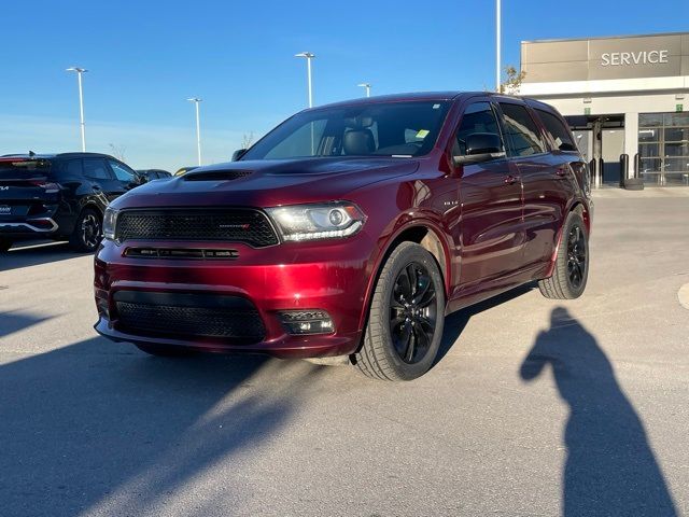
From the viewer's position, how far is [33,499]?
2.93 meters

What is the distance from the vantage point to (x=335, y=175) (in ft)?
13.3

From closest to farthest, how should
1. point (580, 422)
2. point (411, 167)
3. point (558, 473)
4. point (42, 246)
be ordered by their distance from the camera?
point (558, 473) → point (580, 422) → point (411, 167) → point (42, 246)

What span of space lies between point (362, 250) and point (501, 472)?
138 centimetres

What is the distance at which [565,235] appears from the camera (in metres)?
6.45

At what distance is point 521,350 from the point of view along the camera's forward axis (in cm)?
506

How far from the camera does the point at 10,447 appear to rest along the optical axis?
349cm

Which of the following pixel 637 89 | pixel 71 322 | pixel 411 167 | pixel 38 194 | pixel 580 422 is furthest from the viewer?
pixel 637 89

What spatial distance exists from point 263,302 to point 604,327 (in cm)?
330

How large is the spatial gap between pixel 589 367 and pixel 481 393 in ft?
3.12

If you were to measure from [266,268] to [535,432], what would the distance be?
1.64 m

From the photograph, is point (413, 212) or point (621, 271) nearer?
point (413, 212)

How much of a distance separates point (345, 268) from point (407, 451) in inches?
40.1

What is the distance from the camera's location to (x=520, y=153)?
5.89m

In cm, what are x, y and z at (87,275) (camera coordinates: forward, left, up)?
(947, 354, -23)

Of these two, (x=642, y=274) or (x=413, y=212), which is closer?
(x=413, y=212)

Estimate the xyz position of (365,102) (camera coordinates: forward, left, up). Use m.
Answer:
(5.73, -0.18, 1.30)

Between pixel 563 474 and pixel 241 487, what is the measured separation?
1.42m

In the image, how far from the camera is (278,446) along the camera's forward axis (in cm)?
341

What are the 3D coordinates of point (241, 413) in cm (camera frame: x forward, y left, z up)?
(388, 58, -87)

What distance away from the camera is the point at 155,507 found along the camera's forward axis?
9.25ft

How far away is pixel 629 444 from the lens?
3359mm

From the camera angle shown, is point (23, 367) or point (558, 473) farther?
point (23, 367)
